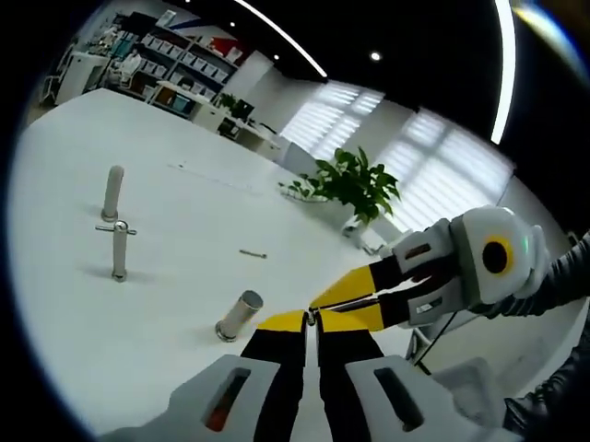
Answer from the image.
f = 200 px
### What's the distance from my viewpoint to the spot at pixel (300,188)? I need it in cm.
75 centimetres

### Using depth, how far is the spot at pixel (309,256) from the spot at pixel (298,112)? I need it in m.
4.35 metres

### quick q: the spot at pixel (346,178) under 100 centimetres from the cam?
yep

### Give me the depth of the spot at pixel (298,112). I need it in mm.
3916 millimetres

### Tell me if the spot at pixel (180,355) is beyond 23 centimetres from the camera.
nope

